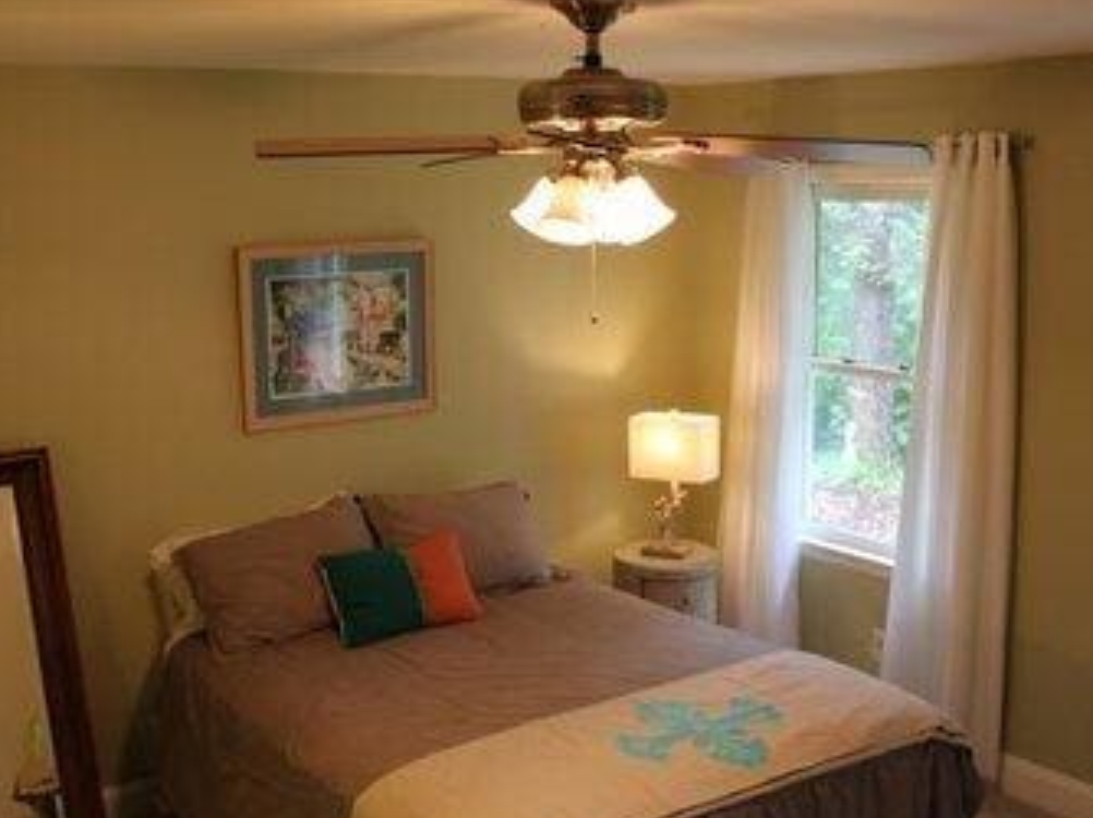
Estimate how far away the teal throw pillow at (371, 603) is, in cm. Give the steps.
Endpoints: (359, 549), (386, 640)
Physical span ~ 27.9 cm
Span in the image = sqrt((386 - 359)**2 + (640 - 549)**2) = 95 px
Focal length ~ 1270 px
Distance = focal length * physical span / span in the image = 1270 * 27.9 / 95 = 373.0 cm
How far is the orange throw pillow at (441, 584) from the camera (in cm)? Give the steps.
Endpoints: (427, 533), (456, 623)
Physical span ~ 29.0 cm
Span in the image = sqrt((456 - 427)**2 + (623 - 533)**2) = 95 px
Distance = focal length * physical span / span in the image = 1270 * 29.0 / 95 = 387.7 cm
